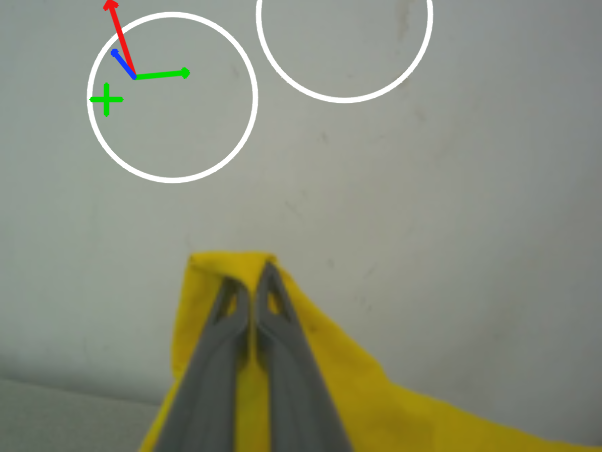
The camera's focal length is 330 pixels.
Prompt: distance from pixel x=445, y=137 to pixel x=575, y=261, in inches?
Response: Estimated: 11.4 inches.

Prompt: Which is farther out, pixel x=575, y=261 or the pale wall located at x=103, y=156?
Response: Pixel x=575, y=261, it's more distant.

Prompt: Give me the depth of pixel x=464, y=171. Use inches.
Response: It's roughly 17.3 inches from the lens.

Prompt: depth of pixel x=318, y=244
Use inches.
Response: Around 18.2 inches.

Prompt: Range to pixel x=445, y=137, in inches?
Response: Its depth is about 16.5 inches.

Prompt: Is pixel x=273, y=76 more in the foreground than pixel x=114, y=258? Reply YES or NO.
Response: YES.

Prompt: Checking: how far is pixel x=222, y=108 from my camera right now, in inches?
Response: Roughly 14.7 inches from the viewpoint.

